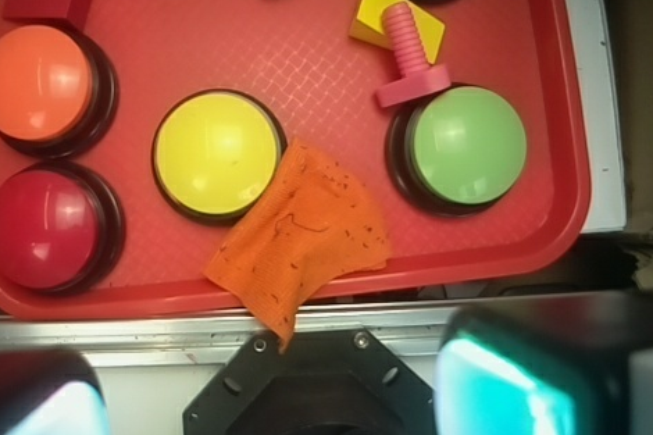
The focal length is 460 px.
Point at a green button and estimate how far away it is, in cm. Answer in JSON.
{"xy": [470, 141], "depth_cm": 27.1}
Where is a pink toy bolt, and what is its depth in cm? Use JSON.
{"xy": [420, 81], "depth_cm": 26.9}
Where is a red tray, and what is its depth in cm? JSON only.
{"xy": [185, 22], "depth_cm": 30.8}
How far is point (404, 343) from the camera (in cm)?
28.6
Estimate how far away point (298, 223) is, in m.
0.279
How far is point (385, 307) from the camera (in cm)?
29.4
